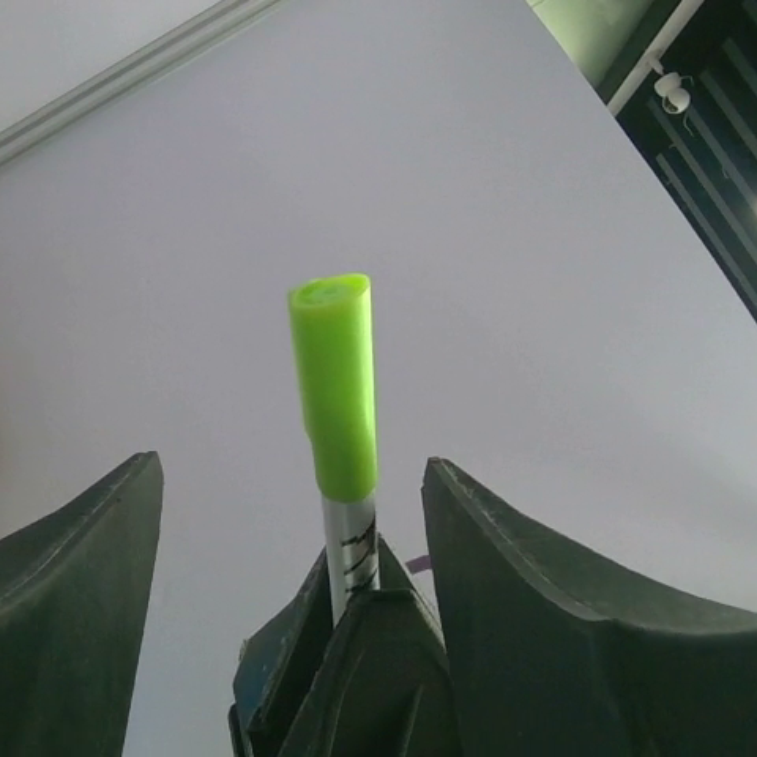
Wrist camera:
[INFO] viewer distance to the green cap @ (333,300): 10 cm
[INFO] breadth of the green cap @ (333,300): 1 cm
